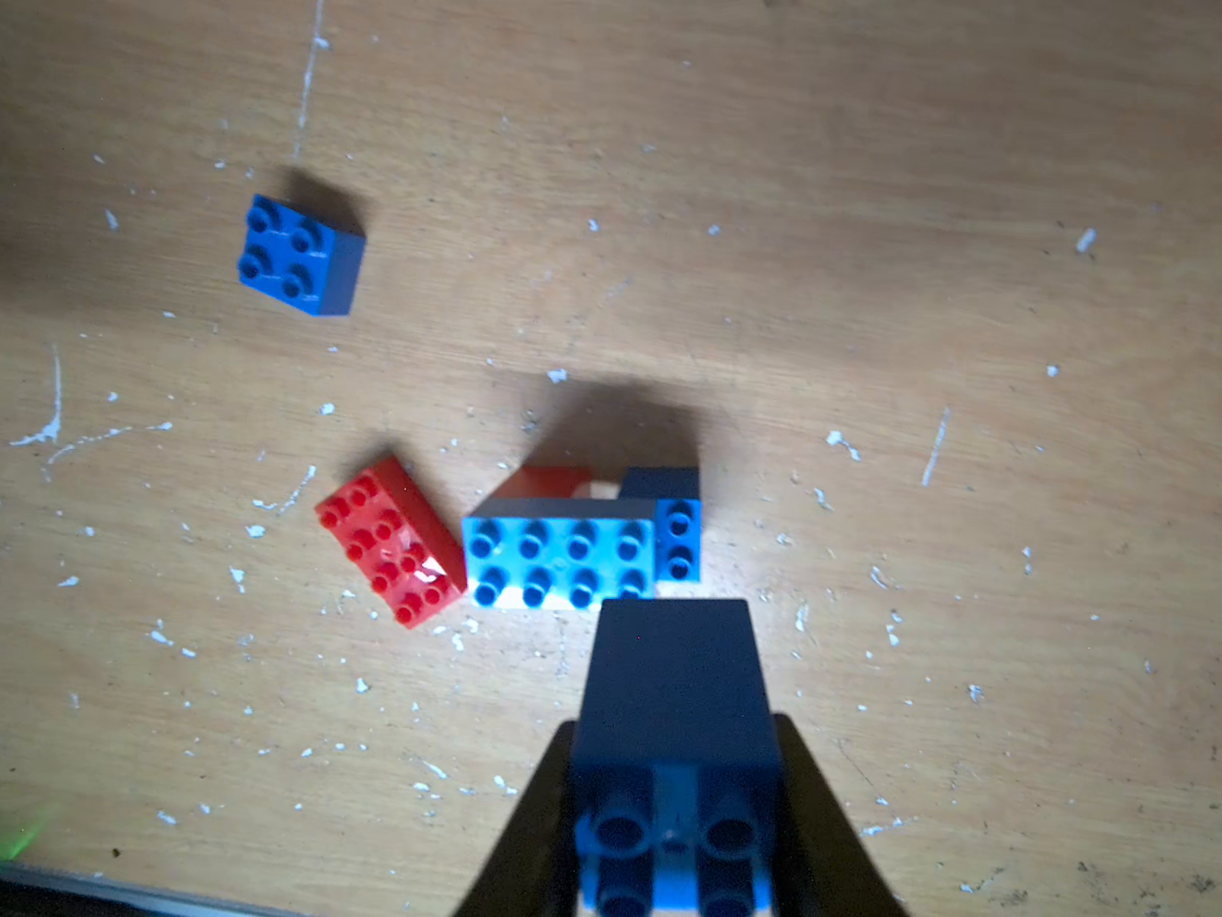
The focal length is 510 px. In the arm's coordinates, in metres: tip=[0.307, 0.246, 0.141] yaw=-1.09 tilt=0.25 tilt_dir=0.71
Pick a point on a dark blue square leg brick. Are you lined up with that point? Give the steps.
Dark blue square leg brick: at (678, 545)
Where the gripper would land: (659, 748)
Offset right in the image ≈ 0.001 m
Offset up in the image ≈ 0.000 m
Image right, in the arm's axes = (cos(yaw), sin(yaw)) = (cos(-1.09), sin(-1.09)) = (0.462, -0.887)
Image up, in the arm's axes = (-sin(yaw), cos(yaw)) = (0.887, 0.462)
Move = offset right · image right + offset up · image up = 0.001 · (0.462, -0.887) + 0.000 · (0.887, 0.462) = (0.000, -0.001) m
Goal = tip + move = (0.307, 0.246) + (0.000, -0.001) = (0.307, 0.245) m
Length of the move = √(0.000² + (-0.001)²) = 0.001 m
Lined up (within 0.02 m)? 0.001 < 0.02, so yes
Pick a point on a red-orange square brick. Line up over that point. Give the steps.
Red-orange square brick: at (550, 481)
Where the gripper would land: (659, 748)
Offset right in the image ≈ -0.052 m
Offset up in the image ≈ 0.015 m
Image right, in the arm's axes = (cos(yaw), sin(yaw)) = (cos(-1.09), sin(-1.09)) = (0.462, -0.887)
Image up, in the arm's axes = (-sin(yaw), cos(yaw)) = (0.887, 0.462)
Move = offset right · image right + offset up · image up = -0.052 · (0.462, -0.887) + 0.015 · (0.887, 0.462) = (-0.011, 0.053) m
Goal = tip + move = (0.307, 0.246) + (-0.011, 0.053) = (0.296, 0.299) m
Length of the move = √((-0.011)² + 0.053²) = 0.054 m
Already lined up (within 0.02 m)? 0.054 ≥ 0.02, so no
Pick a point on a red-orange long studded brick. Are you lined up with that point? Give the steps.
Red-orange long studded brick: at (389, 540)
Where the gripper would land: (659, 748)
Offset right in the image ≈ -0.120 m
Offset up in the image ≈ -0.009 m (as if seen from straight overhead; perspective puts the point's pixel above the landing spot)
Image right, in the arm's axes = (cos(yaw), sin(yaw)) = (cos(-1.09), sin(-1.09)) = (0.462, -0.887)
Image up, in the arm's axes = (-sin(yaw), cos(yaw)) = (0.887, 0.462)
Move = offset right · image right + offset up · image up = -0.120 · (0.462, -0.887) + (-0.009) · (0.887, 0.462) = (-0.063, 0.102) m
Goal = tip + move = (0.307, 0.246) + (-0.063, 0.102) = (0.244, 0.348) m
Length of the move = √((-0.063)² + 0.102²) = 0.120 m
Lined up (within 0.02 m)? 0.120 ≥ 0.02, so no
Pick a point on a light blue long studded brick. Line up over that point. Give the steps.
Light blue long studded brick: at (562, 555)
Where the gripper would land: (659, 748)
Offset right in the image ≈ -0.037 m
Offset up in the image ≈ 0.003 m
Image right, in the arm's axes = (cos(yaw), sin(yaw)) = (cos(-1.09), sin(-1.09)) = (0.462, -0.887)
Image up, in the arm's axes = (-sin(yaw), cos(yaw)) = (0.887, 0.462)
Move = offset right · image right + offset up · image up = -0.037 · (0.462, -0.887) + 0.003 · (0.887, 0.462) = (-0.014, 0.034) m
Goal = tip + move = (0.307, 0.246) + (-0.014, 0.034) = (0.293, 0.280) m
Length of the move = √((-0.014)² + 0.034²) = 0.037 m
Already lined up (within 0.02 m)? 0.037 ≥ 0.02, so no
